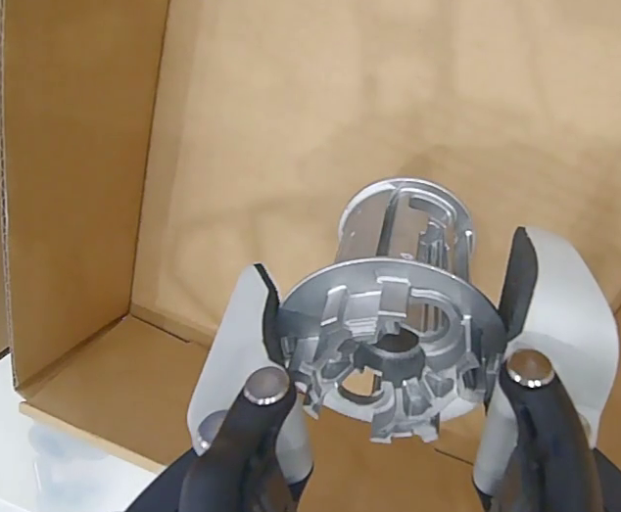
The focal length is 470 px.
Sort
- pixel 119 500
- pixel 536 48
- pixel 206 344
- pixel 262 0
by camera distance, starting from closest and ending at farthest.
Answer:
pixel 536 48 < pixel 262 0 < pixel 206 344 < pixel 119 500

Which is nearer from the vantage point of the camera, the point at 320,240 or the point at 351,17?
the point at 351,17

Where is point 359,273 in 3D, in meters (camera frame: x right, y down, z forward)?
(0.011, 0.005, 0.110)

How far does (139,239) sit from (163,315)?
41mm

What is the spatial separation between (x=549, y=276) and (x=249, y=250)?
14.9 centimetres

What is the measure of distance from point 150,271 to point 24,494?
24.4cm

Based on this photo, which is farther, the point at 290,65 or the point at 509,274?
the point at 290,65

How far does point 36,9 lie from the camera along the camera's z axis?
0.436 ft

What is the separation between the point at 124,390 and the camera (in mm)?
218

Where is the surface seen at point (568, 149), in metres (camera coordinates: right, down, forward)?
(0.089, -0.036, 0.150)

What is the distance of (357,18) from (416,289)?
0.104 metres

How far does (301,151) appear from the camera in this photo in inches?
7.43

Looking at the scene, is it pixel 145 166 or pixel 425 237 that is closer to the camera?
pixel 425 237

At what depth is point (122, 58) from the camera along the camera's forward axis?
167mm

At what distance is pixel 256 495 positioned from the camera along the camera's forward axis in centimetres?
7.9

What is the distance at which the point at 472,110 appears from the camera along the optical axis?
157mm

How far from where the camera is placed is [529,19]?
13.7 cm

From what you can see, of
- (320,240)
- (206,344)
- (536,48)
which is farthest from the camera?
(206,344)

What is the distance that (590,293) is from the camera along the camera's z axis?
0.088 metres

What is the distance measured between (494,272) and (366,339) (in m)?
0.095

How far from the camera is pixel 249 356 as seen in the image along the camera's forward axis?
10.6cm

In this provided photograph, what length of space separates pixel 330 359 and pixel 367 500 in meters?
0.119

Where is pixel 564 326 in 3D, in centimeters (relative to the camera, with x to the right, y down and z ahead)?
(4.9, 1.5, 8.5)
